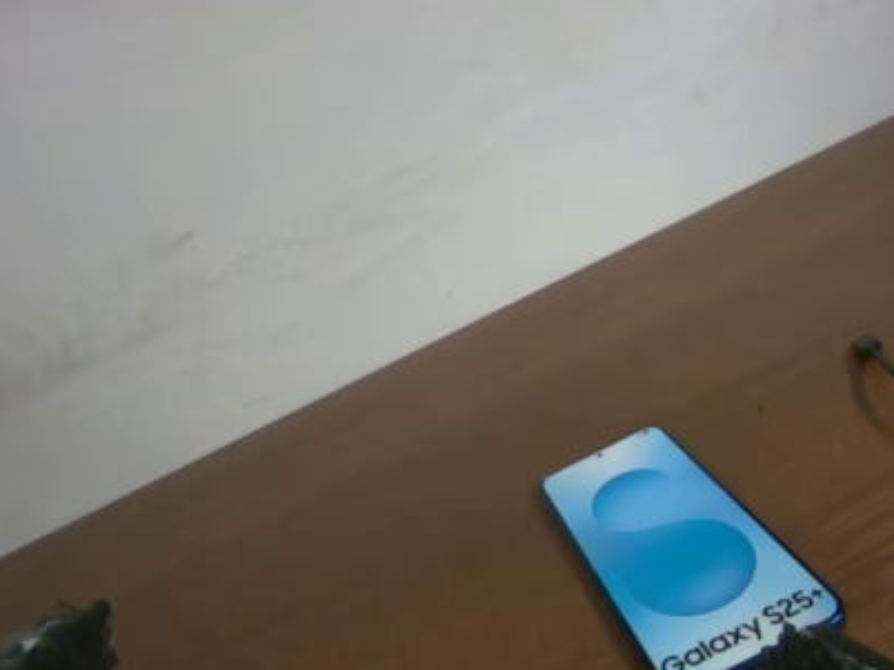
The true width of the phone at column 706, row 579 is 7.3 centimetres.
